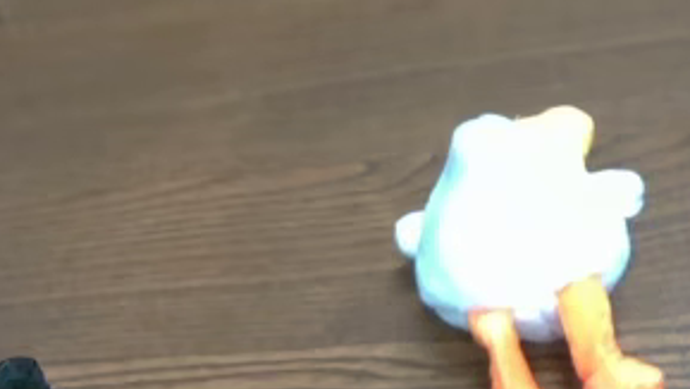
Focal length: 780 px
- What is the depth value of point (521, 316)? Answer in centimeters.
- Approx. 26.2 cm.
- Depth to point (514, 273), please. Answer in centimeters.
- Approx. 26.2 cm.
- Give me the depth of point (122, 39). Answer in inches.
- Approx. 23.7 in.
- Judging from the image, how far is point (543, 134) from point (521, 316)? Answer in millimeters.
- Approx. 77 mm.
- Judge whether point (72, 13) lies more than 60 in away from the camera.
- No.
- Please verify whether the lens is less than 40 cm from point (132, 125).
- No.
